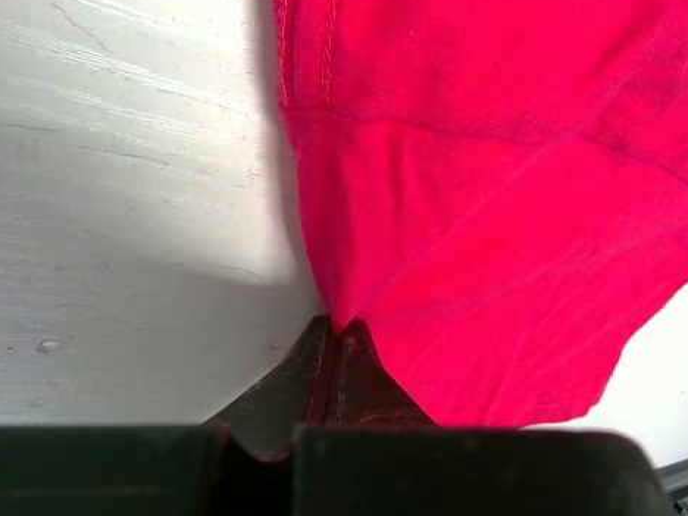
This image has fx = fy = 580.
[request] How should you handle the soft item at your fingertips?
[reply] Pinch the edge and lift gently
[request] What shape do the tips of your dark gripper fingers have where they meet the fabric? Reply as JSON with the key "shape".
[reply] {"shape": "tapered"}
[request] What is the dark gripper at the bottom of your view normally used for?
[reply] Grasping and holding objects
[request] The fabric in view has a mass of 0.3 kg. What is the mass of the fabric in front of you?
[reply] The fabric has a mass of 0.3 kg.
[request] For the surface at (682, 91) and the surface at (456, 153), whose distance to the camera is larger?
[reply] surface at (682, 91)
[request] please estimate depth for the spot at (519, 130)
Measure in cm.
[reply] 14.2
